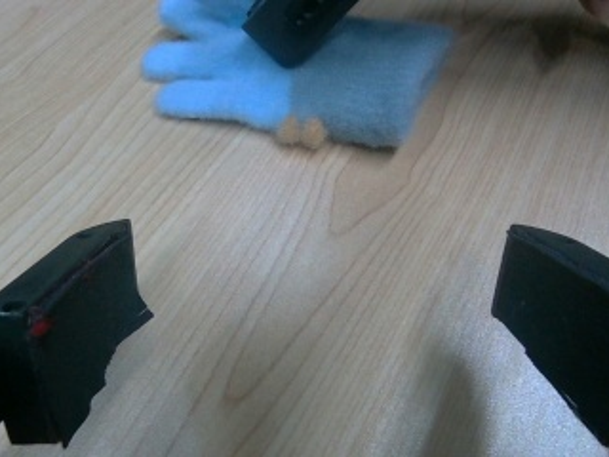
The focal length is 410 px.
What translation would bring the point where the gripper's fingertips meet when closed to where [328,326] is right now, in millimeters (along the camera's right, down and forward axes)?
(4, 20, 4)

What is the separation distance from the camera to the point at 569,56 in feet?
0.575

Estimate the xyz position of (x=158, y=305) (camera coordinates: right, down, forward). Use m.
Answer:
(-0.045, 0.024, 0.124)

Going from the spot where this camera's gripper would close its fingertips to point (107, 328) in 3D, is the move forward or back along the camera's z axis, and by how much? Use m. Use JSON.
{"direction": "back", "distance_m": 0.034}

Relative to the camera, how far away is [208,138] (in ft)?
0.529

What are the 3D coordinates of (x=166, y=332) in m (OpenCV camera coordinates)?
(-0.041, 0.031, 0.119)

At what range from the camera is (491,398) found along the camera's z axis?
106mm

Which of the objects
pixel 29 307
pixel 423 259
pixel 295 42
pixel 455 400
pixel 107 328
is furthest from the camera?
pixel 295 42

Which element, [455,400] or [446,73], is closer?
[455,400]

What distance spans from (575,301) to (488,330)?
0.150 ft

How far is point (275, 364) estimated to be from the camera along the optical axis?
11.3 centimetres

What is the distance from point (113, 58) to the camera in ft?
0.642

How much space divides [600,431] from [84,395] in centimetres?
8.7

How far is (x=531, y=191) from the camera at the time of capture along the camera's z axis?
14.0 cm

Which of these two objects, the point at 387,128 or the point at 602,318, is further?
the point at 387,128

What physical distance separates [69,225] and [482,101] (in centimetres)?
16.1

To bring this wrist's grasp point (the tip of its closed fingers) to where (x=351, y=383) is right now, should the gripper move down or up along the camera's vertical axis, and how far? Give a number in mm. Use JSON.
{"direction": "down", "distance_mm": 33}

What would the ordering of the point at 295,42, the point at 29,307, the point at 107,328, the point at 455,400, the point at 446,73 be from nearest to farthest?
the point at 29,307, the point at 107,328, the point at 455,400, the point at 295,42, the point at 446,73

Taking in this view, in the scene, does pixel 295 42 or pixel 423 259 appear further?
pixel 295 42

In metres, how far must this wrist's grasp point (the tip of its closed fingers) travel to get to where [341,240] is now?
0.022

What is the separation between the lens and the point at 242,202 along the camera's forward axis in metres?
0.143

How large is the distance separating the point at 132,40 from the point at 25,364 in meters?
0.189

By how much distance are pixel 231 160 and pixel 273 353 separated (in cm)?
7.4

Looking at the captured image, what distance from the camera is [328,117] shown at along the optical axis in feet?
0.483

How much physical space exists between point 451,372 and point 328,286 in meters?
0.040

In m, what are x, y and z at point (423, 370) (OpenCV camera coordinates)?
(0.031, 0.037, 0.111)

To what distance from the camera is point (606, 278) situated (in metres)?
0.069
